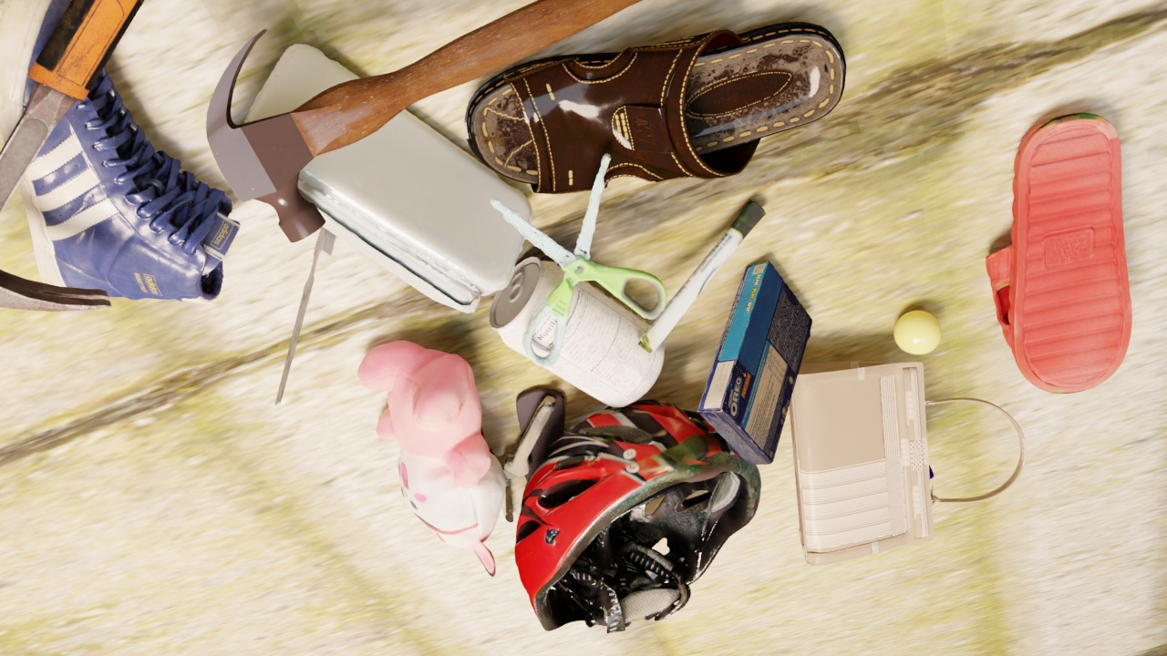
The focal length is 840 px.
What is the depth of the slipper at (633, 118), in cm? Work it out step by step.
Edge pixels: (467, 140), (845, 82)
Actual size across the view ≈ 26.3 cm
Size in pixels = √((845 − 467)² + (140 − 82)²) = 382 px
Depth = focal length × actual size / size in pixels = 840 × 26.3 / 382 = 57.8 cm
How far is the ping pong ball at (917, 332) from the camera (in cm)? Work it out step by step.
Edge pixels: (893, 332), (941, 332)
Actual size across the view ≈ 4.3 cm
Size in pixels = 941 − 893 = 48 px
Depth = focal length × actual size / size in pixels = 840 × 4.3 / 48 = 75.2 cm
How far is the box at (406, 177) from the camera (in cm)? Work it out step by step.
Edge pixels: (258, 95), (513, 271)
Actual size across the view ≈ 22.6 cm
Size in pixels = √((513 − 258)² + (271 − 95)²) = 310 px
Depth = focal length × actual size / size in pixels = 840 × 22.6 / 310 = 61.2 cm
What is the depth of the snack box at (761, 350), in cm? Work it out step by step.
Edge pixels: (782, 276), (732, 447)
Actual size across the view ≈ 14.6 cm
Size in pixels = √((782 − 732)² + (447 − 276)²) = 178 px
Depth = focal length × actual size / size in pixels = 840 × 14.6 / 178 = 68.9 cm
